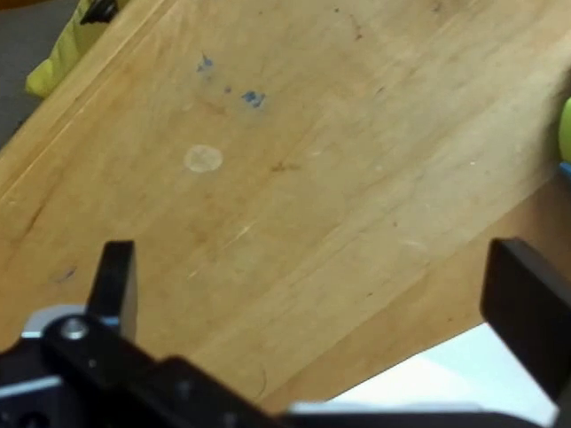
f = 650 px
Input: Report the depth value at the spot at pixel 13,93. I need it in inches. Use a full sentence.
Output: The estimated depth of the spot at pixel 13,93 from the camera is 40.3 in.
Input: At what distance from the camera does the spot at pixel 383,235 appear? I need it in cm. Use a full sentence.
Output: The spot at pixel 383,235 lies at roughly 32.3 cm from the camera.
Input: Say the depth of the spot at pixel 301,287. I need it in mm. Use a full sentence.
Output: Seen from the camera, the spot at pixel 301,287 lies at a depth of 332 mm.
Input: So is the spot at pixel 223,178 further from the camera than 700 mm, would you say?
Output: No
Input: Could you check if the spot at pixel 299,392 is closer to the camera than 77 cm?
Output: Yes
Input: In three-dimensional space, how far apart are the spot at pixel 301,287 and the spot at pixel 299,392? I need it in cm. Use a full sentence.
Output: The direct distance between the spot at pixel 301,287 and the spot at pixel 299,392 works out to 6.7 cm.
